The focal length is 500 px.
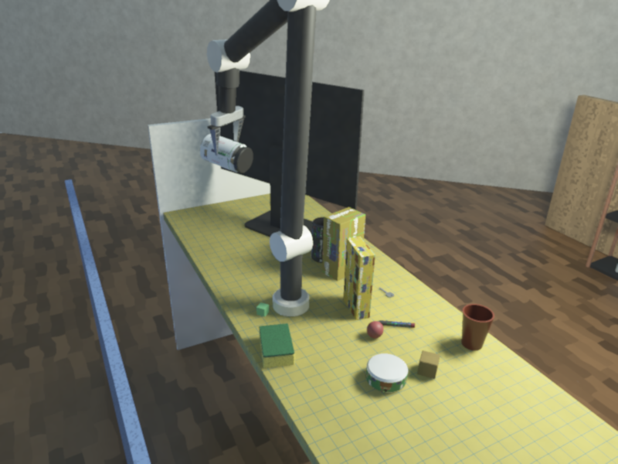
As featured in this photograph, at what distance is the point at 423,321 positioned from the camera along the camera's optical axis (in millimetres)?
1234

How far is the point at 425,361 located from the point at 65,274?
2103 millimetres

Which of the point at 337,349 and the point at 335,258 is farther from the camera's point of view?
the point at 335,258

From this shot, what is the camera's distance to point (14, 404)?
177.1cm

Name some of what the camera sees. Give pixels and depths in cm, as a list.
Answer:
- box [337,239]: 133.6 cm
- cup [474,328]: 110.4 cm
- sponge [276,345]: 109.1 cm

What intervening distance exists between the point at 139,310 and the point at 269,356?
140.0 cm

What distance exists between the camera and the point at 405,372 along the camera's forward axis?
3.355ft

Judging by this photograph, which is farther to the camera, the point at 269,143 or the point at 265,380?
the point at 269,143

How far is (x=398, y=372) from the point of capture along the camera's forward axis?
1.022m

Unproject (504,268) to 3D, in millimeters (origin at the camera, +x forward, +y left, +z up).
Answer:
(2666, -1036, -195)

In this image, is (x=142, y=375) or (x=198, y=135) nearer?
(x=198, y=135)

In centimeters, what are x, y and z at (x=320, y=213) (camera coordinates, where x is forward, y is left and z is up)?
(178.9, -4.3, 6.7)

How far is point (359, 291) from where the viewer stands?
1194mm

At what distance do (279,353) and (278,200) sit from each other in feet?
2.134

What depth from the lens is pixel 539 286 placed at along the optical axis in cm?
251.7

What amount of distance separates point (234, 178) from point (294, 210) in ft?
2.549

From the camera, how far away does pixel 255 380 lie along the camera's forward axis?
6.235 ft

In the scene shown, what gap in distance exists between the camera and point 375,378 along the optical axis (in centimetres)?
101.2
